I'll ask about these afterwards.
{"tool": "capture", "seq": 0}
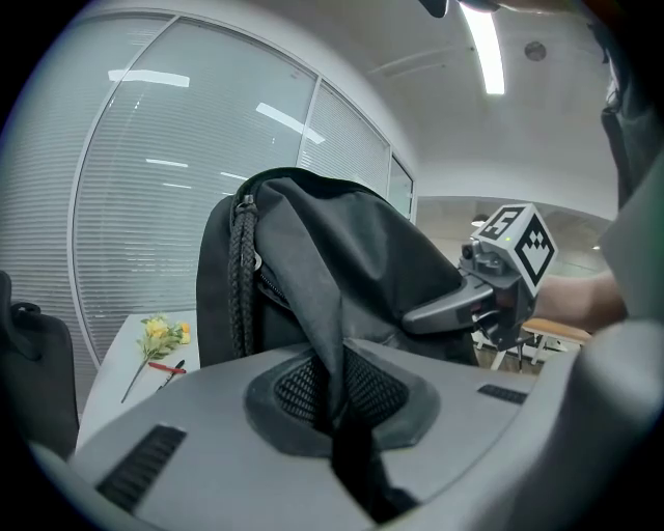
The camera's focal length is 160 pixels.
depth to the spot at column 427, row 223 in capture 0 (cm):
338
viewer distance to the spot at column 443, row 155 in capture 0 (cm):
192
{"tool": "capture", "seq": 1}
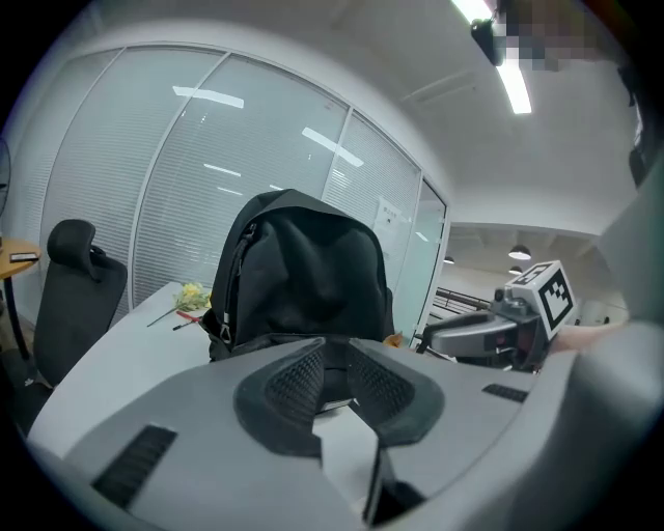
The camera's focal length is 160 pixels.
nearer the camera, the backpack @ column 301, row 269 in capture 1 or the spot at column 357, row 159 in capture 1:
backpack @ column 301, row 269 in capture 1
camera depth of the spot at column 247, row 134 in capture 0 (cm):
59
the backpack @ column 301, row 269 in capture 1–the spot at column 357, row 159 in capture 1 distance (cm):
127
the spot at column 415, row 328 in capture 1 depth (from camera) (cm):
212
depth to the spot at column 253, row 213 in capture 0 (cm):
12
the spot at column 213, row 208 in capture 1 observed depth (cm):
72
